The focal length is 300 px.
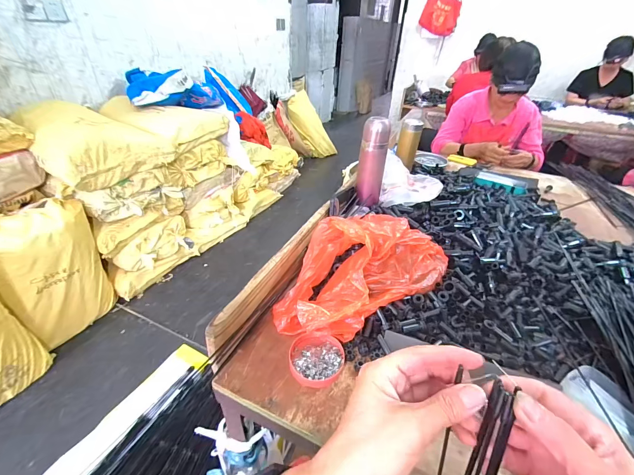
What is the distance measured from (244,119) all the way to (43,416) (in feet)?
6.308

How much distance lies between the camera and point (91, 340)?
4.490ft

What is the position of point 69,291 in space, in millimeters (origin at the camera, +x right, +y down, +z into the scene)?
(-1036, 227, 1246)

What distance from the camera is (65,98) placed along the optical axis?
1.415 m

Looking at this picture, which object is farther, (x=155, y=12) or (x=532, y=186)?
(x=155, y=12)

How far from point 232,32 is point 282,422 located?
2.697 m

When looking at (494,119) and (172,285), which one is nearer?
(494,119)

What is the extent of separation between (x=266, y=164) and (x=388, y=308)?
1.960 metres

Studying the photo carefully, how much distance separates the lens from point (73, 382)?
1.195 m

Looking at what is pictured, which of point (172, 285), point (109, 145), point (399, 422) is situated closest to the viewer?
point (399, 422)

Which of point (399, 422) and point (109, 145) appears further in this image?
point (109, 145)

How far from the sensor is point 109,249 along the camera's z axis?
1.324m

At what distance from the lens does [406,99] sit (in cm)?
229.9

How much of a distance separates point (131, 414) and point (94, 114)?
1303 millimetres

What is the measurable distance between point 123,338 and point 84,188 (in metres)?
0.693

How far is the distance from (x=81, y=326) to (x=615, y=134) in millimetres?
3135

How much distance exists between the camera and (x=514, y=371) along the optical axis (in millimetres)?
443

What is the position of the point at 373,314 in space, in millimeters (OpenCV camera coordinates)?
(92, 125, 488)

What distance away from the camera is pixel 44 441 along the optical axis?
1058 mm

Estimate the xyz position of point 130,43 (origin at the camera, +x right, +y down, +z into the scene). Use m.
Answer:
(-1.000, -1.040, 1.605)

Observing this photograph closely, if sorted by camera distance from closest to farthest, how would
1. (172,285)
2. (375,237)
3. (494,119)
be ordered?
(375,237) < (494,119) < (172,285)

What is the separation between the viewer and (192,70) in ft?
6.578

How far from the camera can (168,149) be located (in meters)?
1.368
